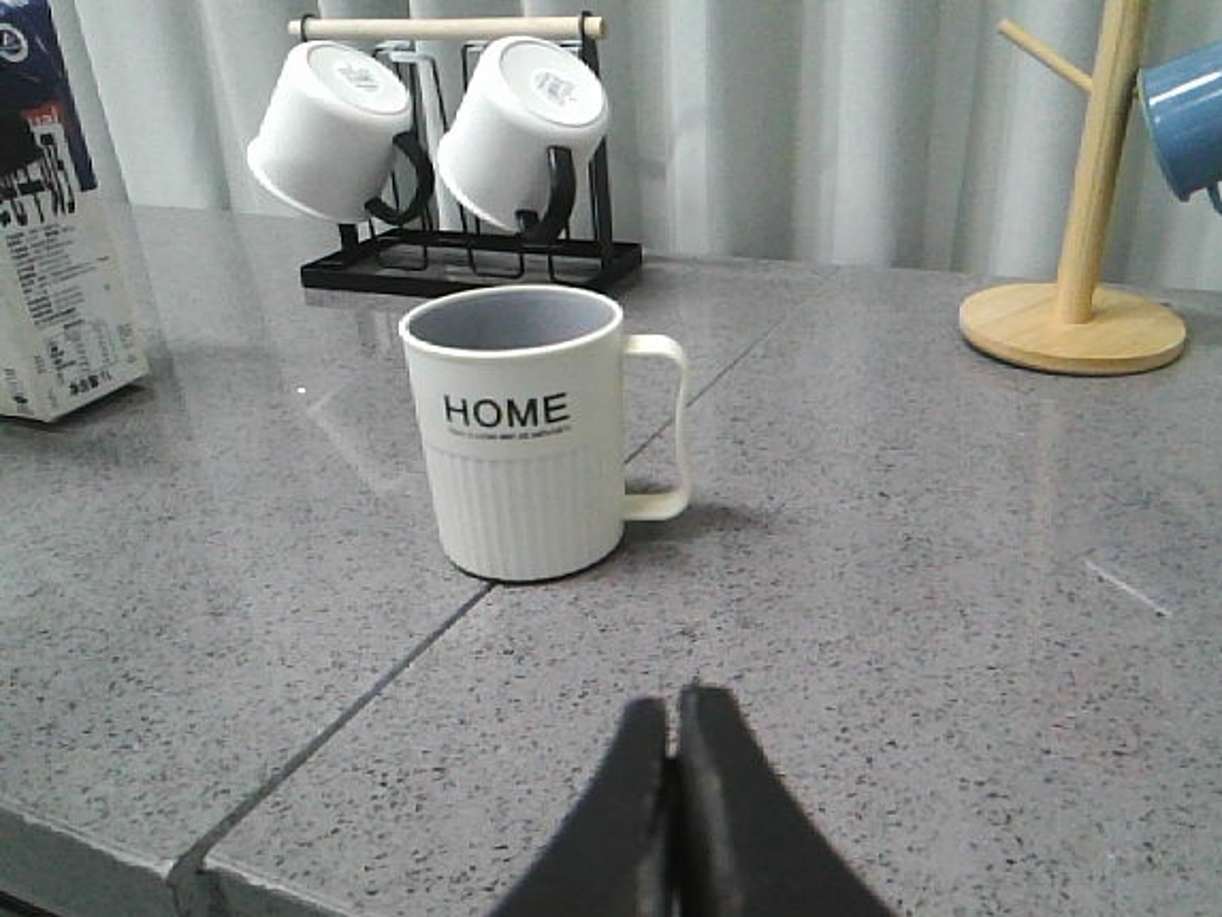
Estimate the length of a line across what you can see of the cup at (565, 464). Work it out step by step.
True size ~ 11.4 cm
Edge pixels: (531, 285), (585, 566)
Size in the image = sqrt((585 - 531)**2 + (566 - 285)**2) = 286 px
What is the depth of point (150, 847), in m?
0.294
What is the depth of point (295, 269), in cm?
81.4
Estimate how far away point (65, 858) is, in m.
0.304
